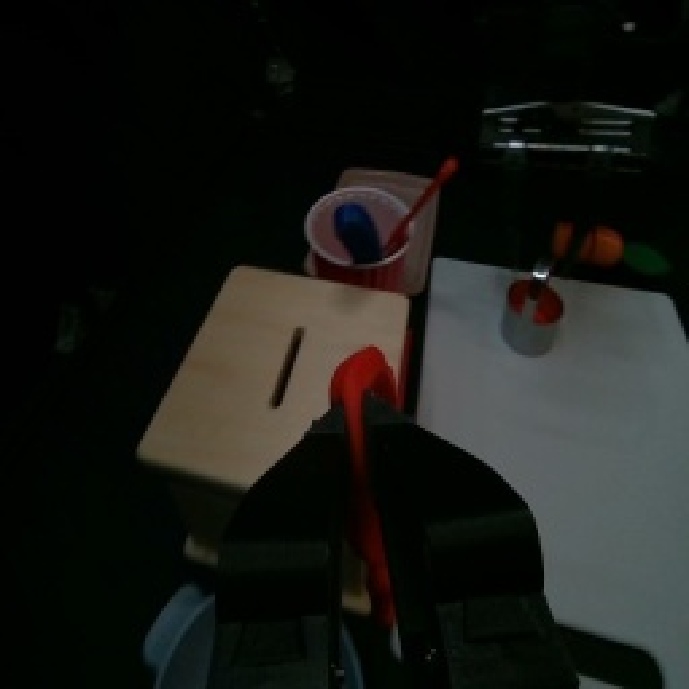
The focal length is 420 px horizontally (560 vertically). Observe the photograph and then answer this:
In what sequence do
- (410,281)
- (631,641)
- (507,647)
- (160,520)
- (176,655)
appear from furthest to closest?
(410,281) → (160,520) → (631,641) → (176,655) → (507,647)

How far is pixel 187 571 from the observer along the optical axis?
0.307 m

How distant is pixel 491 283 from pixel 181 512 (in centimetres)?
35.7

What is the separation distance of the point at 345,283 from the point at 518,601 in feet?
0.836

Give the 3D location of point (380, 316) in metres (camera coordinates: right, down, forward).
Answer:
(0.026, -0.015, 0.297)

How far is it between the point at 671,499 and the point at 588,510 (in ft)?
0.217

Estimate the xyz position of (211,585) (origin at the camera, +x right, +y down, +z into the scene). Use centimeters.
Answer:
(-9.6, 13.0, 30.1)

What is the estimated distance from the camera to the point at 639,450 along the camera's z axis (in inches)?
13.64

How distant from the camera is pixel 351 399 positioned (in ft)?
0.432

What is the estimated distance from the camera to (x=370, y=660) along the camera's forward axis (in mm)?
273

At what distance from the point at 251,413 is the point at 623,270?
441 millimetres

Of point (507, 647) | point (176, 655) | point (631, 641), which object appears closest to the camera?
point (507, 647)

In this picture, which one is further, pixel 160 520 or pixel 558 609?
pixel 160 520

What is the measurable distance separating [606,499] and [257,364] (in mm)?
279

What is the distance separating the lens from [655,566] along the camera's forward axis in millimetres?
296

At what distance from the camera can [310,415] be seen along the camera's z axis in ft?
0.830

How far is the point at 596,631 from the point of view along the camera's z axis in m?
0.276

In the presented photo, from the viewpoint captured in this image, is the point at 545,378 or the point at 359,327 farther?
the point at 545,378

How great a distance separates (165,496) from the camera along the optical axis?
1.119ft

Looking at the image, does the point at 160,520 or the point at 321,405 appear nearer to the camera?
the point at 321,405

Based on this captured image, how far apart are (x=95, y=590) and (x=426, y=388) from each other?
291mm

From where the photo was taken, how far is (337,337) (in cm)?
28.7

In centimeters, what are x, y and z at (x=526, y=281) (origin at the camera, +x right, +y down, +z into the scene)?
(17.3, -4.5, 39.7)
